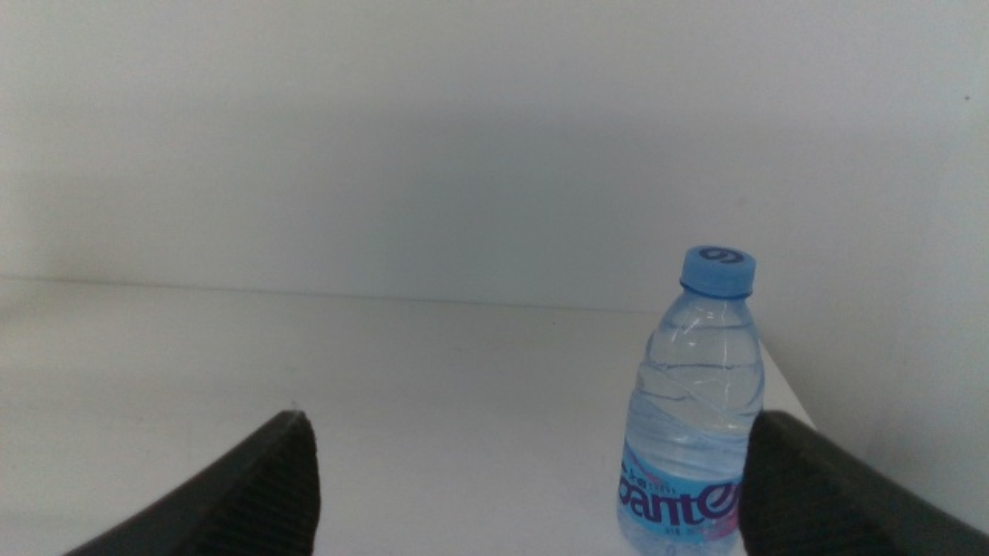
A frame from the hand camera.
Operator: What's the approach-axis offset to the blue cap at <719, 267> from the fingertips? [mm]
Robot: ~193 mm.
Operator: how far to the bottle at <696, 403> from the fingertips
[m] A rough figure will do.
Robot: ~0.23 m.
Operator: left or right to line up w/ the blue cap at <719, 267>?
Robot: Right.
